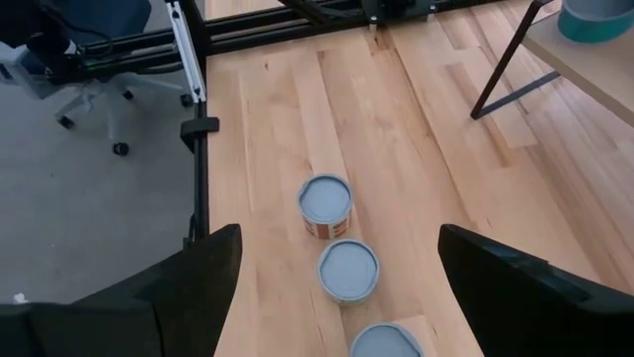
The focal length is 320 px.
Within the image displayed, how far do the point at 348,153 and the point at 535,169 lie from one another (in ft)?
0.830

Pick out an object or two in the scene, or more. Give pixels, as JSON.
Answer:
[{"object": "office chair", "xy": [94, 29]}]

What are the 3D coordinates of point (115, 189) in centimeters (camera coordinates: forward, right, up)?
(146.3, -92.7, -5.2)

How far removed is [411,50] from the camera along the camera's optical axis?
0.556 meters

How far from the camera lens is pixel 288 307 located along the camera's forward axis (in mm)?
369

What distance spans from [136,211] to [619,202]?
1543mm

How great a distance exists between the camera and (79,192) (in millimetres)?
1468

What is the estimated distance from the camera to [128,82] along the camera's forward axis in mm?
1725

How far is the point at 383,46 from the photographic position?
0.566m

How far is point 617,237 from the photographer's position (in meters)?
0.382

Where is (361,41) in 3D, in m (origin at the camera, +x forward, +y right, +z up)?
(0.576, 0.080, 0.246)

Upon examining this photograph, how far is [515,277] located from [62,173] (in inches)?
76.15

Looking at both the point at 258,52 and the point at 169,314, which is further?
the point at 258,52

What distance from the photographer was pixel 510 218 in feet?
1.321

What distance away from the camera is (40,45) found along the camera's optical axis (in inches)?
20.71

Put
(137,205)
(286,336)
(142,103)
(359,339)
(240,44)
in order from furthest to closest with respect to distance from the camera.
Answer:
(142,103), (137,205), (240,44), (286,336), (359,339)

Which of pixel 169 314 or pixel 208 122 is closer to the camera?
pixel 169 314

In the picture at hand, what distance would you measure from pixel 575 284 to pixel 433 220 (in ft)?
1.170
